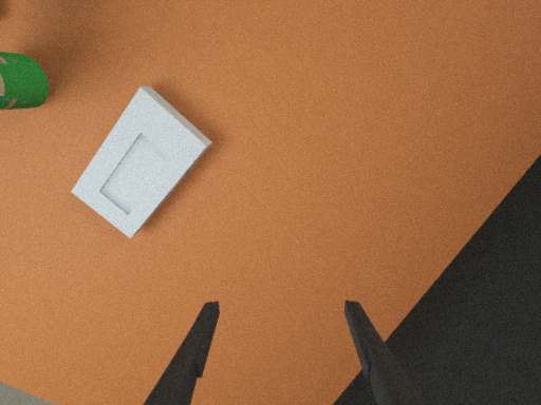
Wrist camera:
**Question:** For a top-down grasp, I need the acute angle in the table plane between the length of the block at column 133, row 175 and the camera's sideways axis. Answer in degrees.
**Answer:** 48

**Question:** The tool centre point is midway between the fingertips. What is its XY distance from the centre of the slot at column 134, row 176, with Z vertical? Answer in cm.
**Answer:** 17.3

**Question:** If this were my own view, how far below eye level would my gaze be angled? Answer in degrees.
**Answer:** 68

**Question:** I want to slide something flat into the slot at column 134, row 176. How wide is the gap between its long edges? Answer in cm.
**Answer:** 4.1

